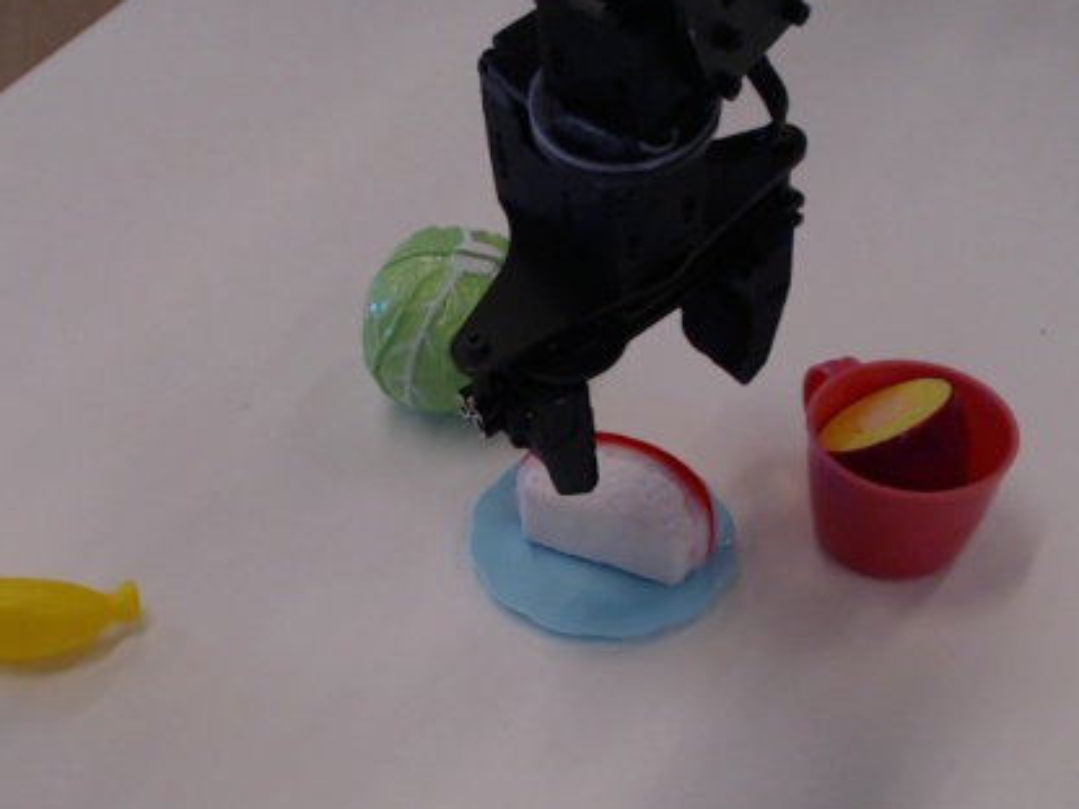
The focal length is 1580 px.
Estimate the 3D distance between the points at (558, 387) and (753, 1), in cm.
9.9
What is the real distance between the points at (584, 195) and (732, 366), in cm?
10.0
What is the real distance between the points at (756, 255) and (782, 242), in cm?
0.7
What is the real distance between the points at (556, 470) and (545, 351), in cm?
3.1
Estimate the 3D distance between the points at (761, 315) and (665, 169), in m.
0.088
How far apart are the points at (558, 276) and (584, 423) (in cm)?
3.7
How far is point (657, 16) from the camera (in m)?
0.289
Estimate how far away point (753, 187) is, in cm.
36.8
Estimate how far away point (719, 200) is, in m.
0.368
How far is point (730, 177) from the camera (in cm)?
37.0
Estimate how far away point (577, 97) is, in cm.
31.8
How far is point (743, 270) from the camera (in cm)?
38.4
